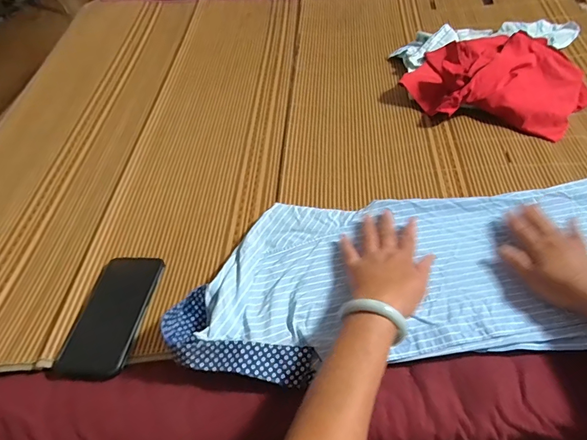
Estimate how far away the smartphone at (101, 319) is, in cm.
51.3
